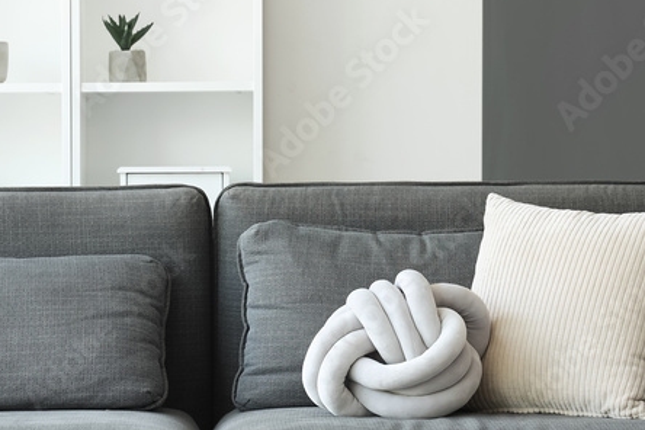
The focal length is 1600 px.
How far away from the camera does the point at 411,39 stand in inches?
175

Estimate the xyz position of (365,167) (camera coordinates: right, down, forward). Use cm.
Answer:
(12, -13, 442)

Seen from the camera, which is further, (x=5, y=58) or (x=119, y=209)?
(x=5, y=58)

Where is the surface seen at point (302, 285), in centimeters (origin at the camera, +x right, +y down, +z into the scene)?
(-4, 14, 316)

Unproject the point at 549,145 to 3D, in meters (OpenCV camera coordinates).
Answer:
(0.61, -0.18, 4.33)

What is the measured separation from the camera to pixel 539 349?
2.95 metres

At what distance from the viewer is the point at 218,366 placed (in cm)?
330

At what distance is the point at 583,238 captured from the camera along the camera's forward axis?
3.03 meters

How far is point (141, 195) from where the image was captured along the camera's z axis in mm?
3349

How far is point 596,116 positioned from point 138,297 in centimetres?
165

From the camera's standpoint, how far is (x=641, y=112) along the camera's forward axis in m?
4.30

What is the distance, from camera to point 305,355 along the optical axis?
10.1ft

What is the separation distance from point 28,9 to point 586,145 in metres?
1.56

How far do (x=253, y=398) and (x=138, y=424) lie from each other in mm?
443

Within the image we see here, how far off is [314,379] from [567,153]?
1.63m

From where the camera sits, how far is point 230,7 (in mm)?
4436

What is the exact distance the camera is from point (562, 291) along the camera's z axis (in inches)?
117

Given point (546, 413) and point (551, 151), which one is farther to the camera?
point (551, 151)

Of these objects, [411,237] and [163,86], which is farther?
[163,86]

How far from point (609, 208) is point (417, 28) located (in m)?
1.26

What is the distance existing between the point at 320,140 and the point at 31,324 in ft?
4.96
